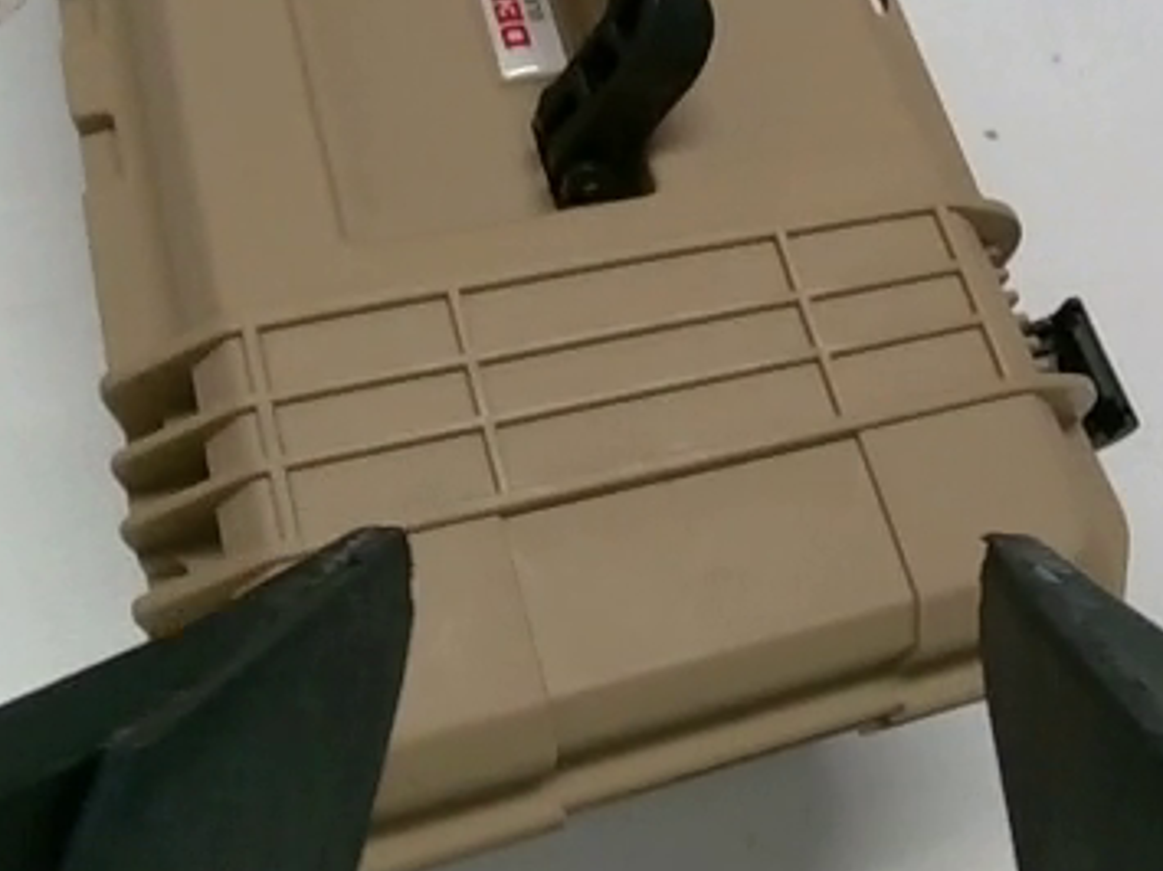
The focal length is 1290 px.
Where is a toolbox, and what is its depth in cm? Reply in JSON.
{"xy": [532, 276], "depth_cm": 31.1}
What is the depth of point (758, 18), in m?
0.359
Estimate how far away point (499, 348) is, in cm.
30.2
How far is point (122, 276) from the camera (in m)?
0.320
